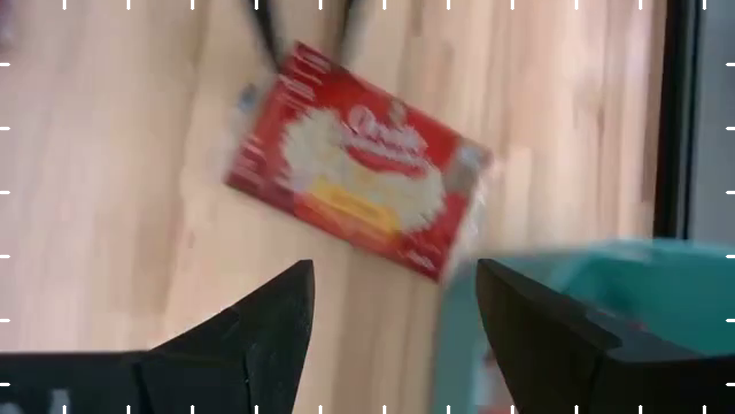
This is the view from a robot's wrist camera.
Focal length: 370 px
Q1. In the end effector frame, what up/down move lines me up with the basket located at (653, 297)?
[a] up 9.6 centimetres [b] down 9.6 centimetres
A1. [b]

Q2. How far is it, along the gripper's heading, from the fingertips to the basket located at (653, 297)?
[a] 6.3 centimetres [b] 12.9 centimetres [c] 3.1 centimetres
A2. [b]

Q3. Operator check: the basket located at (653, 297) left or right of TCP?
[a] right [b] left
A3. [a]

